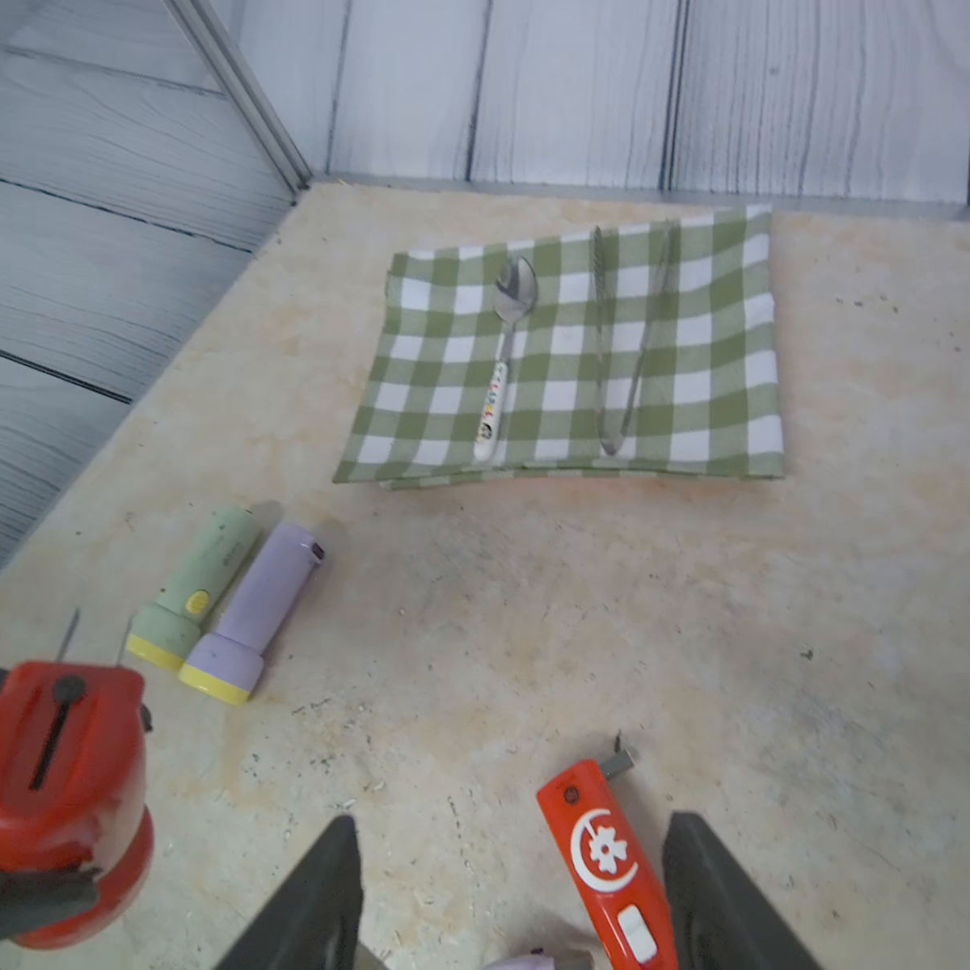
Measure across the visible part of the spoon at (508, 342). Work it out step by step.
True size ≈ 15.5 cm
Endpoints: (495, 447), (520, 256)
Size in pixels = √((520 − 495)² + (447 − 256)²) = 193 px
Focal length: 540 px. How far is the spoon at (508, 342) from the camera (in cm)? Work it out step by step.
Depth = focal length × true size / size in pixels = 540 × 15.5 / 193 = 43.4 cm
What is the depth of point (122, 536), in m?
0.483
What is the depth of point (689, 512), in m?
0.336
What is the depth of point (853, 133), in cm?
38.6
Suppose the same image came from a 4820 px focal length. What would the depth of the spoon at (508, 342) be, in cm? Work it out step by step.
Depth = focal length × true size / size in pixels = 4820 × 15.5 / 193 = 387.1 cm
